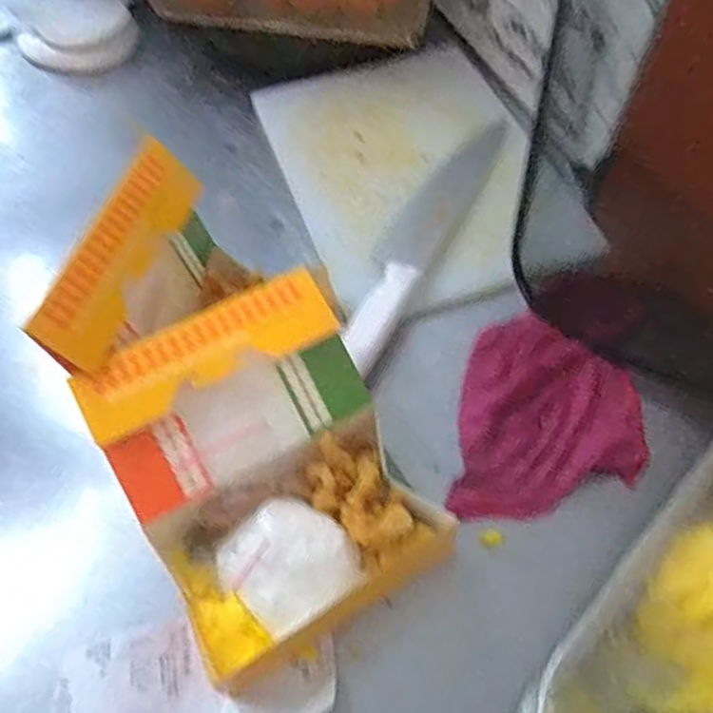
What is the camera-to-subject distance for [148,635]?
1.401 ft

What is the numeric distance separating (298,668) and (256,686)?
28mm

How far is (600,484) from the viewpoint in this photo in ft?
1.55

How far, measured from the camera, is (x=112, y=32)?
807 mm

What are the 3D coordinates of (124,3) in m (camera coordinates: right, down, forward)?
(-0.290, -0.440, 0.803)

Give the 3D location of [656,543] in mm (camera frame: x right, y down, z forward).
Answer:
(188, 117, 405)

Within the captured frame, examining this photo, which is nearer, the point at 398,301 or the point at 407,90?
the point at 398,301

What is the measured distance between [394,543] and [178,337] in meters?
0.20

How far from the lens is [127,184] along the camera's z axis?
0.44 metres

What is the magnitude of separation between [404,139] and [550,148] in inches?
5.75

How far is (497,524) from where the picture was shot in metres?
0.46

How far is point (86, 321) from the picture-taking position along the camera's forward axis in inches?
16.02

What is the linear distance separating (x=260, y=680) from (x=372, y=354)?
24.7 centimetres

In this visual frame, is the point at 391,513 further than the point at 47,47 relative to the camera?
No

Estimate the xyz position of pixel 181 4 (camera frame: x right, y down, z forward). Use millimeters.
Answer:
(-200, -401, 733)

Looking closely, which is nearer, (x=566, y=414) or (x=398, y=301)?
(x=566, y=414)

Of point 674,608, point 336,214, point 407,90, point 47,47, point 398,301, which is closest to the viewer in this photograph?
point 674,608

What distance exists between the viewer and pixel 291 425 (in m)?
0.44

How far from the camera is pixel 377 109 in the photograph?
2.263ft

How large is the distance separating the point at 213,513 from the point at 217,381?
9.2 centimetres

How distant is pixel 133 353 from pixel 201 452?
7.9 centimetres

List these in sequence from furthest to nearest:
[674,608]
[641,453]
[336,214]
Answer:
1. [336,214]
2. [641,453]
3. [674,608]

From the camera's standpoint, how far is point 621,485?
0.47 meters
